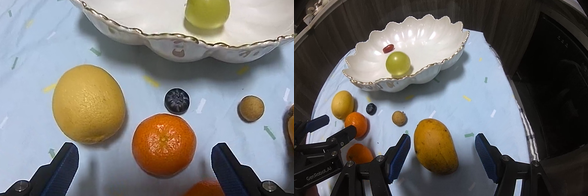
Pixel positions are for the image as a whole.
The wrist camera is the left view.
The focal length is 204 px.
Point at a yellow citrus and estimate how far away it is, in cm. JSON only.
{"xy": [89, 103], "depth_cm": 12.7}
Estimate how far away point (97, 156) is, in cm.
15.5
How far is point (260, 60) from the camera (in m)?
0.192
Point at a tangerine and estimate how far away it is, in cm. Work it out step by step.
Location: (164, 144)
Endpoints: (154, 176), (172, 114)
Apparent size = √((172 - 154)² + (176 - 114)²) = 65 px
Actual size ≈ 4.5 cm
Distance = focal length × actual size / apparent size = 204 × 4.5 / 65 = 14.1 cm
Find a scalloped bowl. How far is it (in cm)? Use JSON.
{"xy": [114, 29], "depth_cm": 13.9}
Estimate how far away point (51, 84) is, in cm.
18.6
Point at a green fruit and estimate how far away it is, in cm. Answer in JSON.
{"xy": [207, 6], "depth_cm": 16.6}
